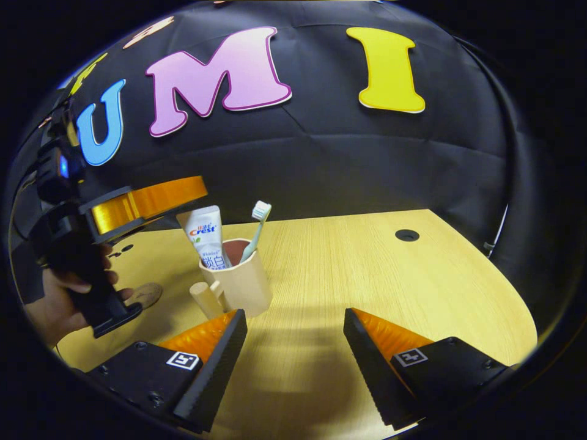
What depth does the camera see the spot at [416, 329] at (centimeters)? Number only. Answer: 16.6
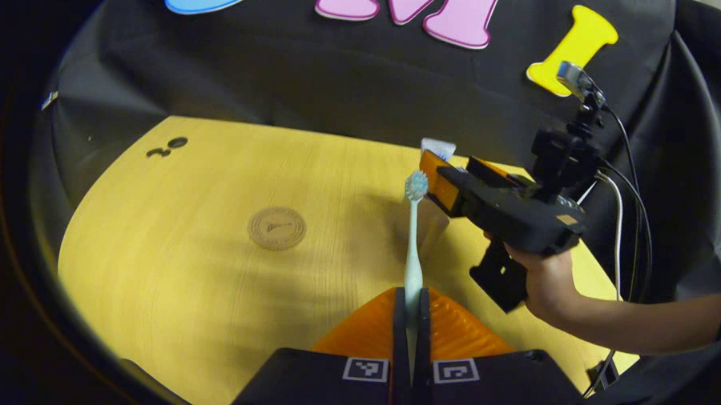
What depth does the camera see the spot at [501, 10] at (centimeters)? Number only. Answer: 30.8
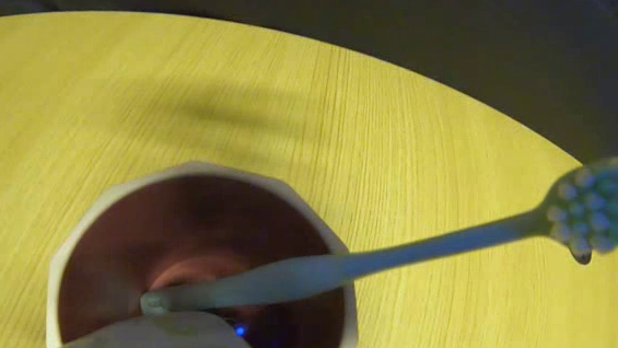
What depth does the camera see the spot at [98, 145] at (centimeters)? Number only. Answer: 21.7
